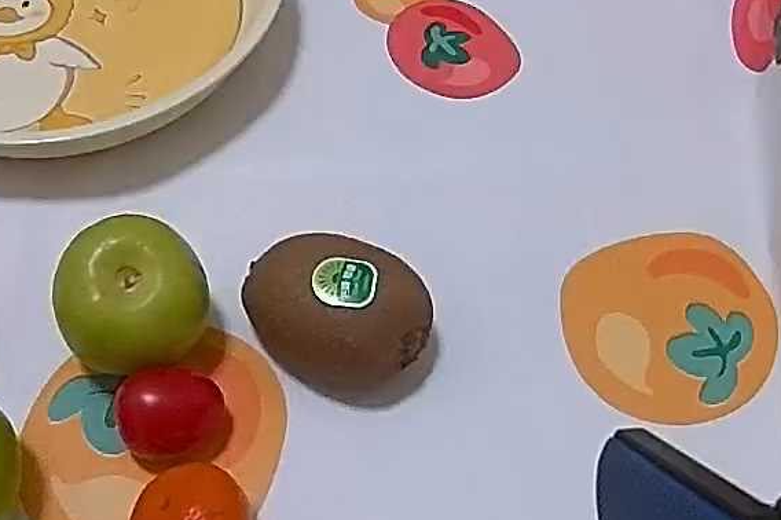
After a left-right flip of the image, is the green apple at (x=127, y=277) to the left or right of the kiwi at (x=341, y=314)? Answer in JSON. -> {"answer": "right"}
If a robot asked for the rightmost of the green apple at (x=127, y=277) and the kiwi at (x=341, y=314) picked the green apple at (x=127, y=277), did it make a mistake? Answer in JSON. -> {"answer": "yes"}
